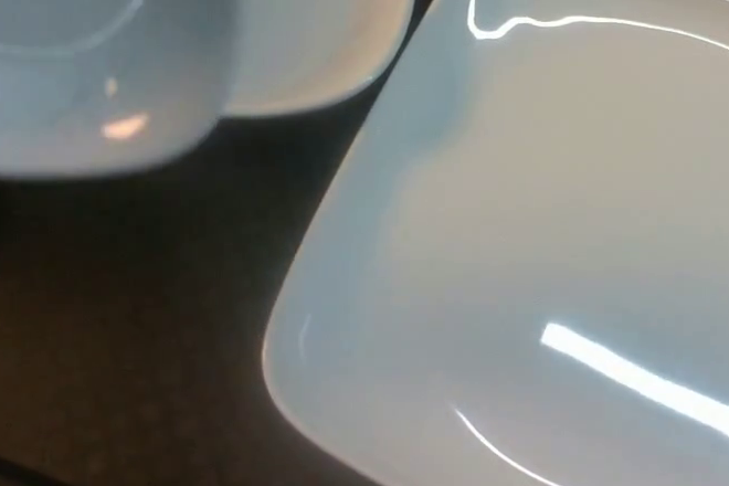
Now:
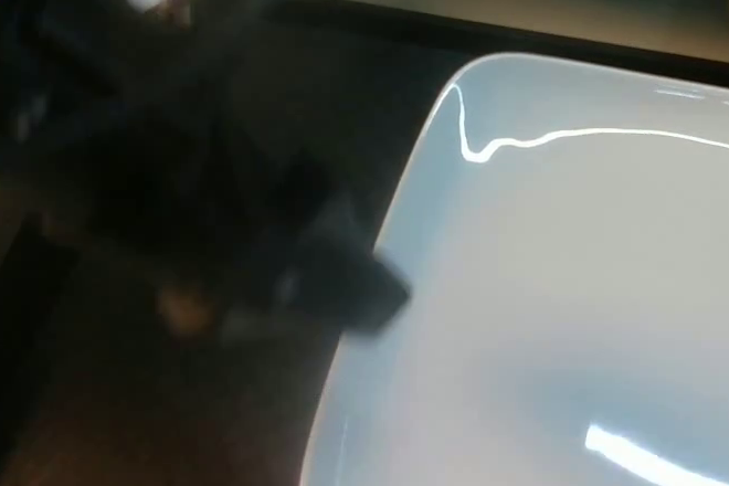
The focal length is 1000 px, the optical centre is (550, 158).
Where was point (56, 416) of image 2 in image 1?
out of view
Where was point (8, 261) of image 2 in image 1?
out of view
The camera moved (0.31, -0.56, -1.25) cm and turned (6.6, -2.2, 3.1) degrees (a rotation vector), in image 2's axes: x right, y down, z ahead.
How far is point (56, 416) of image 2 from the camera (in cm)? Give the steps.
Same point in image 1: out of view, so can't triangulate
Depth ≈ 37.5 cm
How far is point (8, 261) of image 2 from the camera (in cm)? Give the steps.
Same point in image 1: out of view, so can't triangulate
Depth ≈ 38.3 cm
